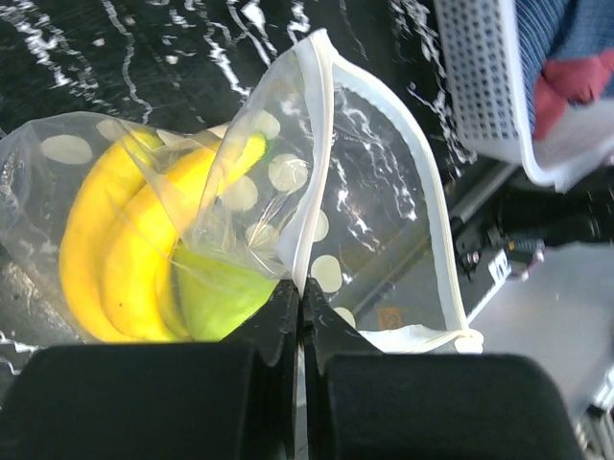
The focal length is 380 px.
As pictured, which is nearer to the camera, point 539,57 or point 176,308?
point 176,308

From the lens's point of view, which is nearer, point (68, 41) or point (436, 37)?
point (68, 41)

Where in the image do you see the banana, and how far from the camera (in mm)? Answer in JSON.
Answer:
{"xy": [110, 260], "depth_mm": 223}

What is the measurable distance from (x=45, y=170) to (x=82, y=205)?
0.06 m

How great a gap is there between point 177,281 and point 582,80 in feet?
1.41

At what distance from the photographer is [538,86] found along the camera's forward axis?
1.257 ft

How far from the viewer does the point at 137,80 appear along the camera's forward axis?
27.4cm

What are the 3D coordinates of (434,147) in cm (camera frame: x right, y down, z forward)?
(14.1, -9.7, 41.9)

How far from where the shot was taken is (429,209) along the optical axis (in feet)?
1.39

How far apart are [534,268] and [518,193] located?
14.7cm

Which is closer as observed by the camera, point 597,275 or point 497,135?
point 497,135

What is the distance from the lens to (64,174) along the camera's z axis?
258 millimetres

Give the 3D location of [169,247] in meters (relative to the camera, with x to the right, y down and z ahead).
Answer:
(-0.089, 0.009, 0.237)

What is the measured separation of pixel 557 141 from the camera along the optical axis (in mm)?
427

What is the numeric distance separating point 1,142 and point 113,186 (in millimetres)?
87

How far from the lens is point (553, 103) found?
402mm

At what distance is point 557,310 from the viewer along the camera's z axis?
58.0 centimetres

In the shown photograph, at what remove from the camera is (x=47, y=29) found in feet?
0.81
